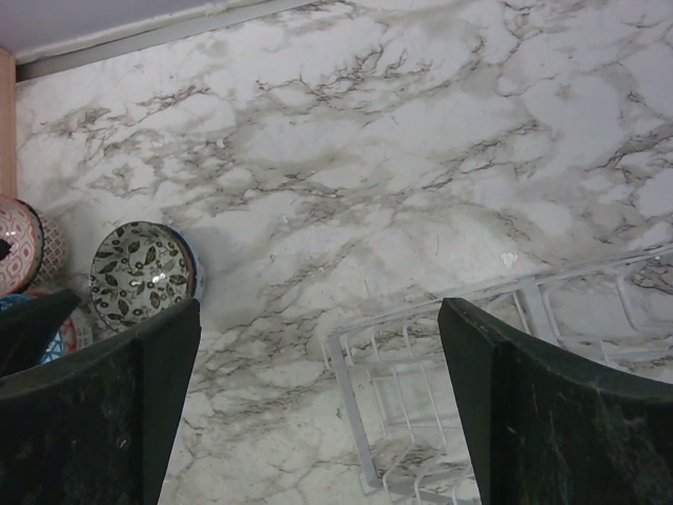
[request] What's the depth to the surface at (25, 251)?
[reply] 45.2 cm
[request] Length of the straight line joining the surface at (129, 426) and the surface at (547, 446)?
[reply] 9.1 cm
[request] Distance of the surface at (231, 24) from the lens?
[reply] 49.5 cm
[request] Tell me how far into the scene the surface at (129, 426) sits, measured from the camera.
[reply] 9.7 cm
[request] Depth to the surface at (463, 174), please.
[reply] 41.4 cm
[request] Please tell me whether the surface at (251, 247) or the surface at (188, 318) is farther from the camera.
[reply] The surface at (251, 247)
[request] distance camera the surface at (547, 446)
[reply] 7.5 cm
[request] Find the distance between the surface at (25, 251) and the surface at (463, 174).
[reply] 47.9 cm
